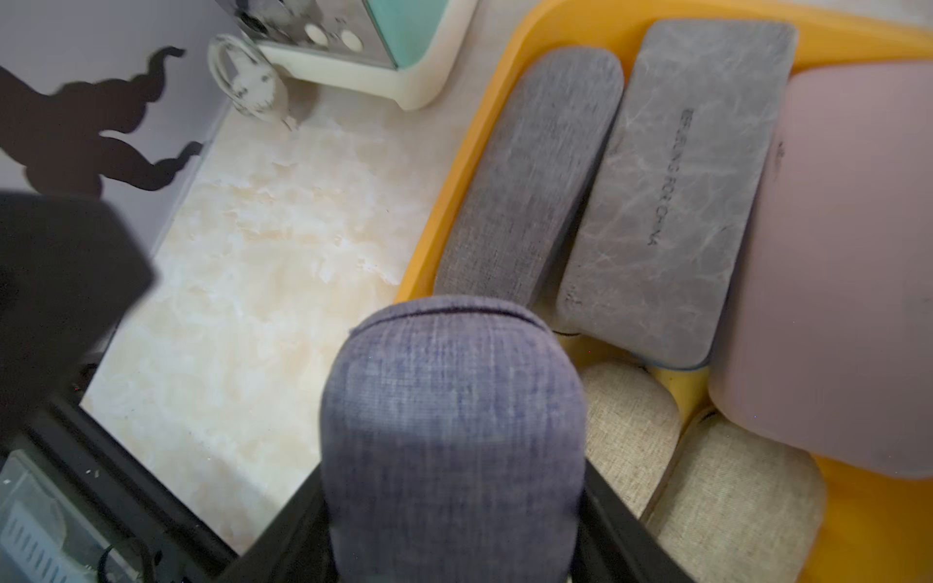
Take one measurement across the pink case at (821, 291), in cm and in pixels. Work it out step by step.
Actual size ≈ 16.3 cm
Opposite edges: (821, 69), (821, 454)
Size in the image = 454 - 69 = 385 px
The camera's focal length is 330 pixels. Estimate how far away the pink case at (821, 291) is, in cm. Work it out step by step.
Depth = focal length * actual size / size in the image = 330 * 16.3 / 385 = 14.0 cm
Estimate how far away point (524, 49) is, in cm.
18.6
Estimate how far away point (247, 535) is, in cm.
25.1
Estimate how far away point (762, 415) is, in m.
0.144
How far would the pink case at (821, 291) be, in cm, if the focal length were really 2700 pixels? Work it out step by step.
Depth = focal length * actual size / size in the image = 2700 * 16.3 / 385 = 114.3 cm
